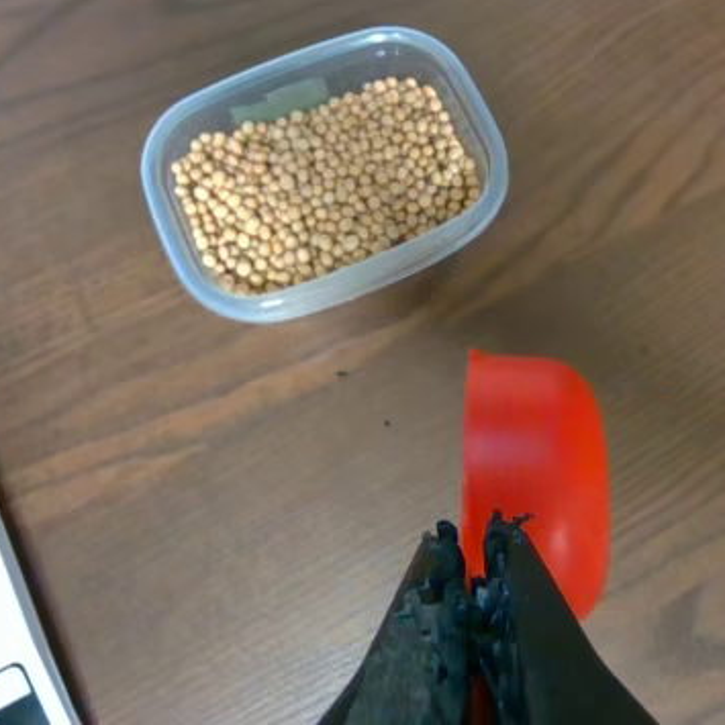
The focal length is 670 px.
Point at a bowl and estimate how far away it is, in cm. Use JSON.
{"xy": [325, 70], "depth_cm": 32.1}
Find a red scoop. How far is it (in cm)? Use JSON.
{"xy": [548, 487], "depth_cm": 11.6}
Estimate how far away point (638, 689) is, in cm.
32.4
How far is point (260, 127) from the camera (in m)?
0.324
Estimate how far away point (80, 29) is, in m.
0.395
